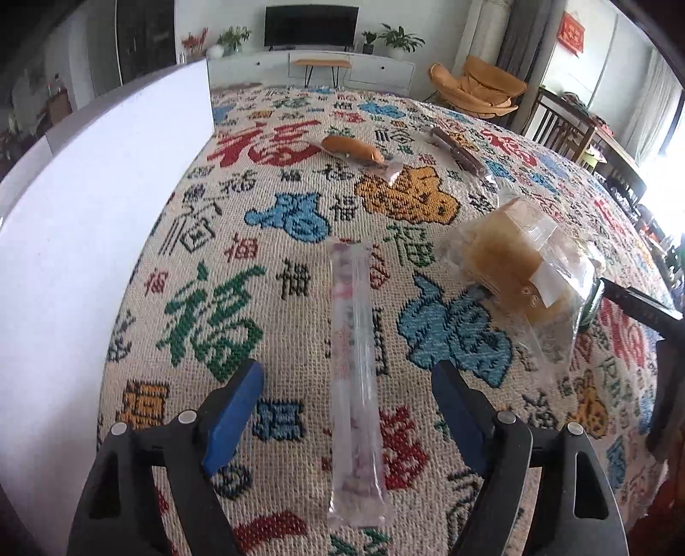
Please determine how far apart the orange sausage @ (x=353, y=148) and the dark brown bar @ (x=460, y=152) are. I need it in mm. Answer: 133
From the camera's point of view, which is nearer: the spot at (x=374, y=148) or the wrapped bread loaf @ (x=509, y=260)? Answer: wrapped bread loaf @ (x=509, y=260)
Determine whether the orange sausage @ (x=353, y=148) is positioned at a distance of less than 90 mm from the camera. Answer: no
How far is the spot at (x=554, y=390) to the wrapped bread loaf @ (x=509, y=260)? I need it in mm. Answer: 94
Which is farther out, the dark brown bar @ (x=460, y=152) or the spot at (x=471, y=400)? Answer: dark brown bar @ (x=460, y=152)
